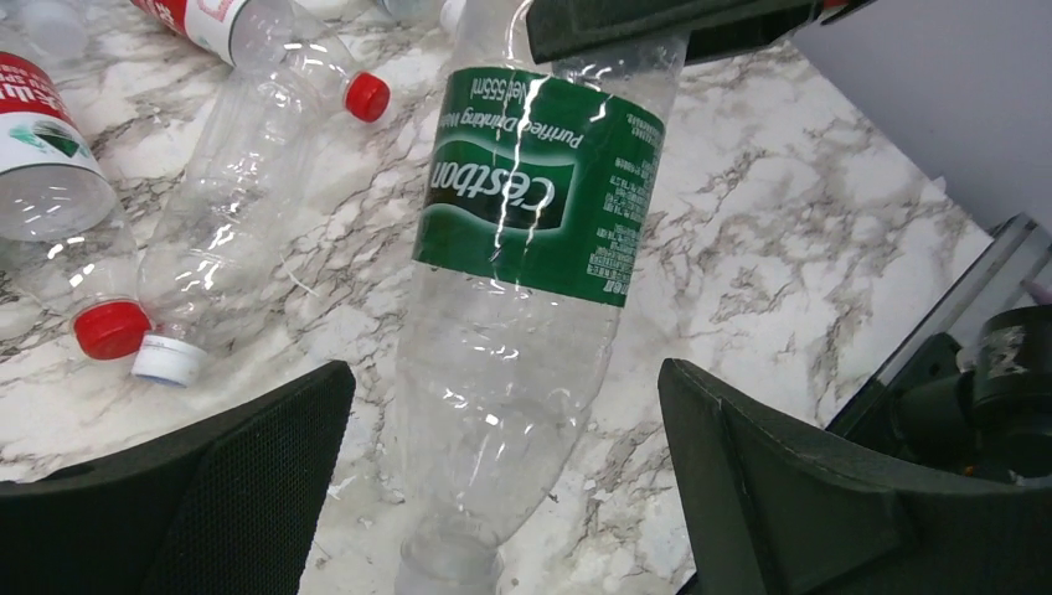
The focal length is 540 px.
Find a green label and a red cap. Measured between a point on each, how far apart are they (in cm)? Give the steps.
Green label: at (546, 158), depth ≈ 13.7 cm
Red cap: at (111, 325), depth ≈ 27.7 cm
Gap in the image plane ≈ 22.8 cm
Depth gap = 27.7 - 13.7 = 14.0 cm
Distance = √(gap in the image plane² + depth gap²) = √(22.8² + 14.0²) = 26.8 cm
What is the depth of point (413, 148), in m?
0.419
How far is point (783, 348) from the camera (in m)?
0.424
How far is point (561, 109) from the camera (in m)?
0.135
